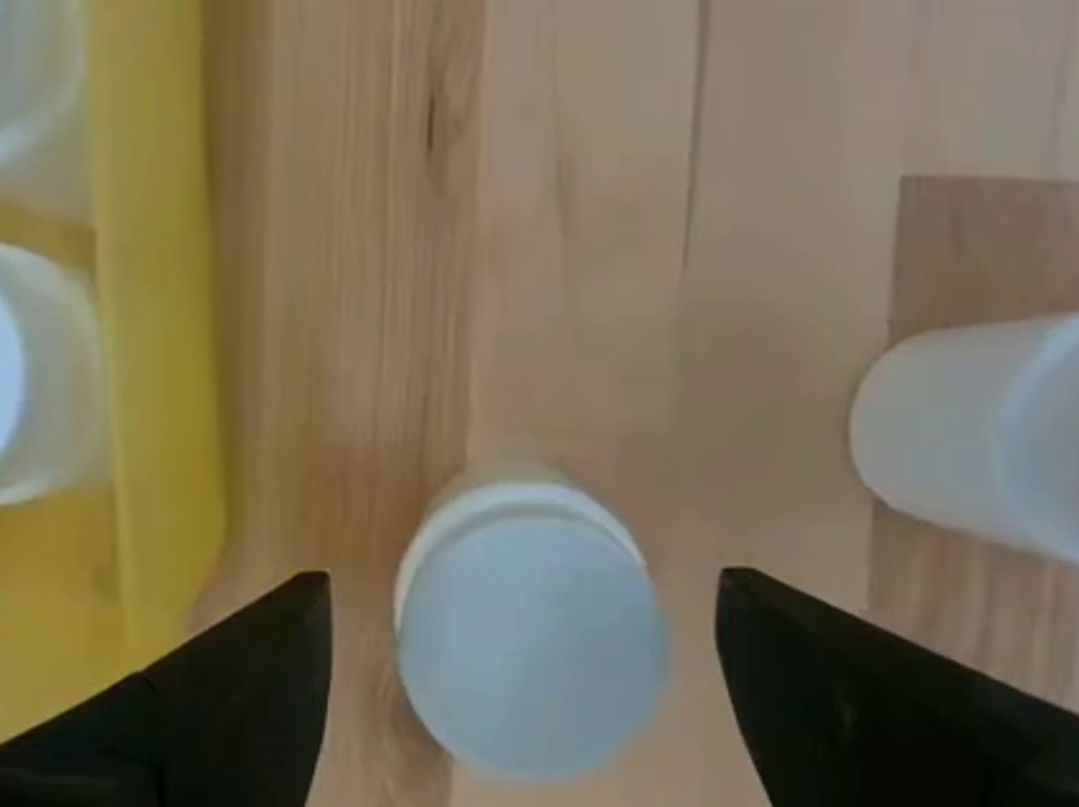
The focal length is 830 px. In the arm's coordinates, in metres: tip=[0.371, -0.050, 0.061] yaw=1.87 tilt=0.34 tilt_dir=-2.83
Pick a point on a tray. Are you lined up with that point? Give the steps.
Tray: at (49, 605)
Where the gripper would land: (534, 608)
Offset right in the picture ≈ -0.101 m
Offset up in the picture ≈ -0.013 m
Picture right, in the arm's axes = (cos(yaw), sin(yaw)) = (cos(1.87), sin(1.87)) = (-0.295, 0.956)
Picture up, in the arm's axes = (-sin(yaw), cos(yaw)) = (-0.956, -0.295)
Move = offset right * picture right + offset up * picture up = -0.101 * (-0.295, 0.956) + (-0.013) * (-0.956, -0.295) = (0.042, -0.093) m
Goal = tip + move = (0.371, -0.050) + (0.042, -0.093) = (0.413, -0.143) m
Distance to move = sqrt(0.042^2 + (-0.093)^2) = 0.102 m
Lined up (within 0.02 m)? 0.102 >= 0.02, so no
